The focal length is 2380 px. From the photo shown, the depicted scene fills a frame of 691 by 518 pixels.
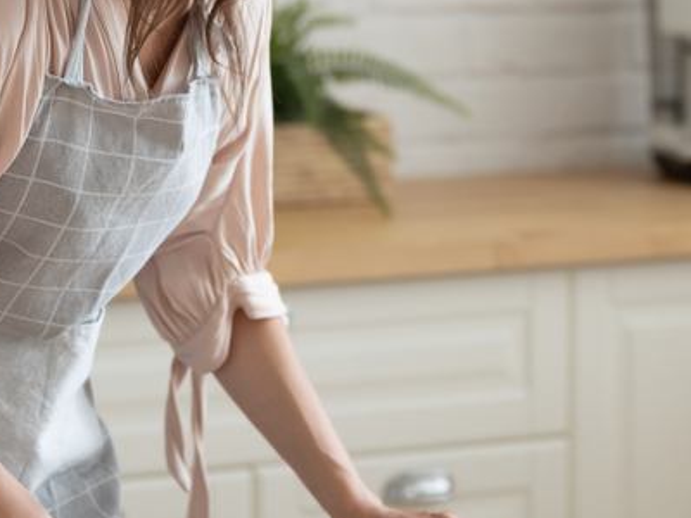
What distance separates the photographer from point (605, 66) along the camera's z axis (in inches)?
156

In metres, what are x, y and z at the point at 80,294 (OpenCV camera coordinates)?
(-0.22, 0.03, 1.95)

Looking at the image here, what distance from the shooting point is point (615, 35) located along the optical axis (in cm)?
396

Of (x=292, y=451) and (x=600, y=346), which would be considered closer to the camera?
(x=292, y=451)

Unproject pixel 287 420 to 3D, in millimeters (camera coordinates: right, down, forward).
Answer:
(-49, 138, 2036)

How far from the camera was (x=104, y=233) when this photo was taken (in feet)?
6.24

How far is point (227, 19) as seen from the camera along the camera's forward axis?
194cm

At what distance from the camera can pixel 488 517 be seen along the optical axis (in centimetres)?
322

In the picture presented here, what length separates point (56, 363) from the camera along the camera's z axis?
1985 millimetres

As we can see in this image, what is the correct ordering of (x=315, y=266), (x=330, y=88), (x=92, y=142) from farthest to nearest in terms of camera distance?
(x=330, y=88), (x=315, y=266), (x=92, y=142)

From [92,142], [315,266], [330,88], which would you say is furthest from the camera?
[330,88]

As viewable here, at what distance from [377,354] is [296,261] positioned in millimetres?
194

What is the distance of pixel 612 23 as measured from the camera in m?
3.96

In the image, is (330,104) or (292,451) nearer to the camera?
(292,451)

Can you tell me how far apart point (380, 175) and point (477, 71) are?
0.45 metres

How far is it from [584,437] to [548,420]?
61 millimetres

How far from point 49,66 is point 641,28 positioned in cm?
231

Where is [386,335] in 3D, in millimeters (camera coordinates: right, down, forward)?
(54, 101, 3132)

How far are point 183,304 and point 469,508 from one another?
4.02 feet

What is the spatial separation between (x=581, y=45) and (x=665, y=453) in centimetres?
88

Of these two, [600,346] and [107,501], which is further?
[600,346]

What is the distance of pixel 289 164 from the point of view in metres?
3.42

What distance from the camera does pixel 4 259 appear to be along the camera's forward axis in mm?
1883
